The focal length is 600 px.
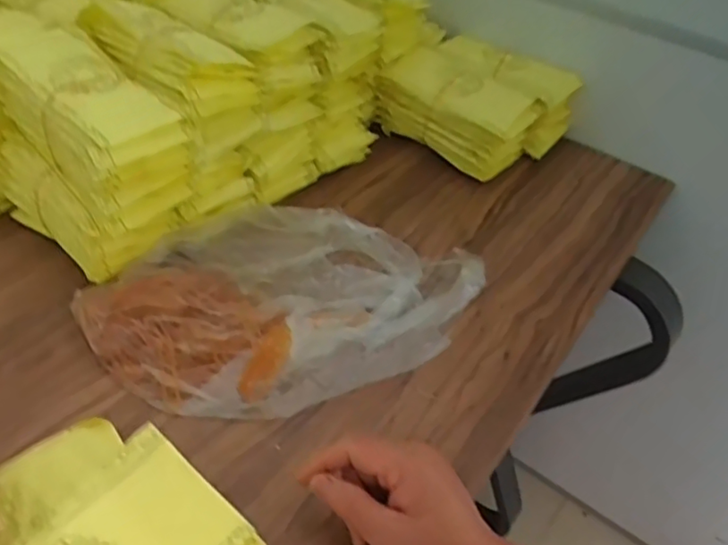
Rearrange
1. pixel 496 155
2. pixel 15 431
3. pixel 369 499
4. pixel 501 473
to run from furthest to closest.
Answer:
pixel 501 473, pixel 496 155, pixel 15 431, pixel 369 499

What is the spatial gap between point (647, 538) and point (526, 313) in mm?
923

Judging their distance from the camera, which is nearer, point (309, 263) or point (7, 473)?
point (7, 473)

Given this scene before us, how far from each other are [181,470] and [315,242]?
272mm

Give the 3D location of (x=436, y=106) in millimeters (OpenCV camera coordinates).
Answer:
(84, -191, 691)

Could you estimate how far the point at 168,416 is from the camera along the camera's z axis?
46.7 centimetres

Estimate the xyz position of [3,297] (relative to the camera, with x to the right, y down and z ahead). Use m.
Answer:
(-0.324, 0.022, 0.539)

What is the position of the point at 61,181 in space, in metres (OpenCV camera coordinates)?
(-0.262, -0.078, 0.519)

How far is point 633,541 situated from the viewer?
1233 mm

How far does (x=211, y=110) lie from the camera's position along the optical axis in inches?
20.08

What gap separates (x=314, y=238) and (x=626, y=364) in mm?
445

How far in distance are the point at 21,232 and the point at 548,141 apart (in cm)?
59.5

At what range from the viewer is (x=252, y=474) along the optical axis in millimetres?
434

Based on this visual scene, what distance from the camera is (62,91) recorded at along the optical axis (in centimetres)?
47.3

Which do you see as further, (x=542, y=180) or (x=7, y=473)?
(x=542, y=180)

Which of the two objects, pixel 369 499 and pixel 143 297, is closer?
pixel 369 499

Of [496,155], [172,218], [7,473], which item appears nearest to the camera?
[7,473]

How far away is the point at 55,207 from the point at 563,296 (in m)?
0.469

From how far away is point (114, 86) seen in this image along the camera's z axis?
48.2cm

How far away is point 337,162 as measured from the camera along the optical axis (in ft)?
2.268

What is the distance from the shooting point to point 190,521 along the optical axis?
1.037 feet

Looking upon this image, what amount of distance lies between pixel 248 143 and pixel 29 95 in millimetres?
190

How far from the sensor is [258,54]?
55.9 cm
